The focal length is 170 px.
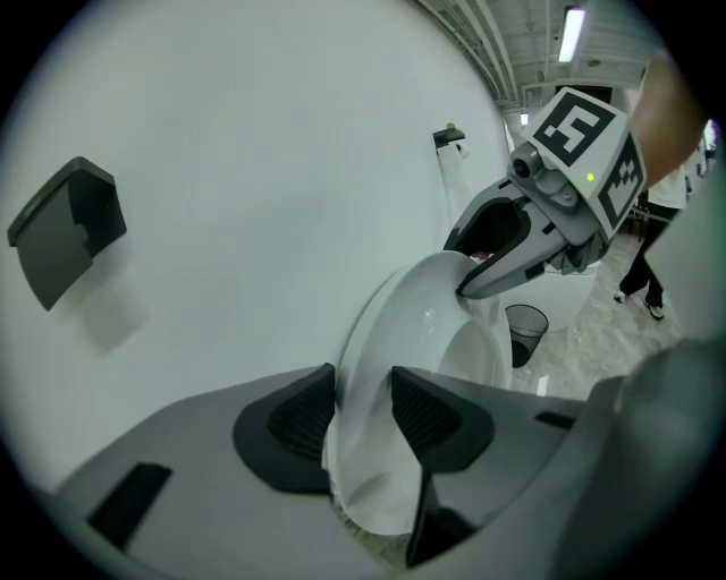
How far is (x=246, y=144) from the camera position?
21.1 centimetres

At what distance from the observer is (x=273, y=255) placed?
0.298 meters

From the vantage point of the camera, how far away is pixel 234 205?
0.232 metres

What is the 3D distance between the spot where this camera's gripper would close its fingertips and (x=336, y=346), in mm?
362

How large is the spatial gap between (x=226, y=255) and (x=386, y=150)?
48.7 cm

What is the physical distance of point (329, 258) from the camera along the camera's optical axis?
0.380 m

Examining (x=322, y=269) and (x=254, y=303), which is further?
(x=322, y=269)

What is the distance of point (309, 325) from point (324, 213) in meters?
0.254

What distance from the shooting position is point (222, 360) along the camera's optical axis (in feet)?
0.854

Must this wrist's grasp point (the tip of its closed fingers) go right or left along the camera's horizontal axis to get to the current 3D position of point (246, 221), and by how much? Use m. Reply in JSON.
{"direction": "left", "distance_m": 0.207}

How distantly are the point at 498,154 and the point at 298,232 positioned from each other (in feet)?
7.790

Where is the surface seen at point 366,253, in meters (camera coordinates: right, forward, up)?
(0.013, 0.449, 0.091)

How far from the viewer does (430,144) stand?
0.543m

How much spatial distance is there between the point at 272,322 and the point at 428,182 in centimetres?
69.4

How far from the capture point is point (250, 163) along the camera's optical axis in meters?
0.227

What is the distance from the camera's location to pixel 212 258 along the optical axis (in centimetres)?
22.8

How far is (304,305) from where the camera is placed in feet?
1.186

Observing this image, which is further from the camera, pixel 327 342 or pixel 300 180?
pixel 327 342

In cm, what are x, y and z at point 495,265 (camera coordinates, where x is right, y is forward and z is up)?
(10.7, 11.7, 1.7)

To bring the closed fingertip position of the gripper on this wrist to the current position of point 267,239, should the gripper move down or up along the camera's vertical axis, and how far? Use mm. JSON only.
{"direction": "up", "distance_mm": 141}

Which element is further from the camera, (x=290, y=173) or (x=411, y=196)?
(x=411, y=196)

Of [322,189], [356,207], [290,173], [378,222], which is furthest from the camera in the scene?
[378,222]

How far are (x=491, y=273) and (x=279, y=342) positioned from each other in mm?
379

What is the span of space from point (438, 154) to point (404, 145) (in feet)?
0.813

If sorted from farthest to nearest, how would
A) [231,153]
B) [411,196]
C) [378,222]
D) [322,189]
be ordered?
[411,196], [378,222], [322,189], [231,153]

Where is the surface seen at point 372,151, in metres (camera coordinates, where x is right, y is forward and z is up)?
(0.029, 0.386, 0.366)

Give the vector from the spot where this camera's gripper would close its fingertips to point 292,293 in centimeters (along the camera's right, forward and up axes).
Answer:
(-15.2, 22.7, 3.9)
